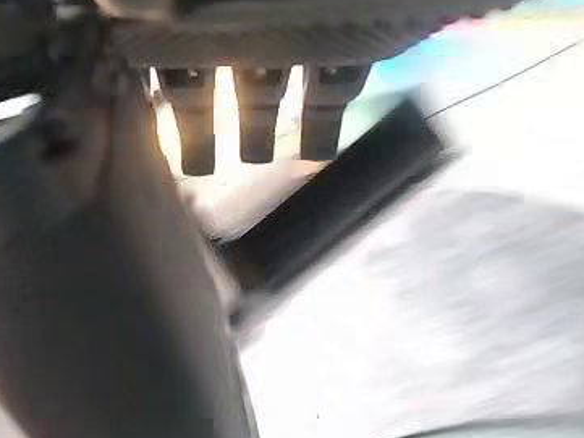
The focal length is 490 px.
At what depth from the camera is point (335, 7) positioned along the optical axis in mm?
52

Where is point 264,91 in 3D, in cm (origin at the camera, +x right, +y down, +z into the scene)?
(-0.7, -3.4, 12.7)

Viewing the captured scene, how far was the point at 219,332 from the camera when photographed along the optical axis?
8.3 cm

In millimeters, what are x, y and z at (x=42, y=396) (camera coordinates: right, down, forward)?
(-34, 25, 63)

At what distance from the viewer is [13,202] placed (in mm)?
48

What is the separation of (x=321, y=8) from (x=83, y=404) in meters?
0.060

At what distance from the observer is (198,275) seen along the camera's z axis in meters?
0.077

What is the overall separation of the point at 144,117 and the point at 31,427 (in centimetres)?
4.8

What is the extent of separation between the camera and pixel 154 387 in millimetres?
70

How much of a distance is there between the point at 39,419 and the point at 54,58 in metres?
0.050

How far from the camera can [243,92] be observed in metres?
0.129

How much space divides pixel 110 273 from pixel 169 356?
0.060 ft

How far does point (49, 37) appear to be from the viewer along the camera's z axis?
47 millimetres

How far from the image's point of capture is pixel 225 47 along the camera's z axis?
6.3 cm

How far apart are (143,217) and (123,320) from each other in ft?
0.046

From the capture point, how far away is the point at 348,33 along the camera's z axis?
0.060 m

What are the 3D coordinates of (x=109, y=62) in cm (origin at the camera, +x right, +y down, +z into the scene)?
(-2.1, -1.8, 5.3)
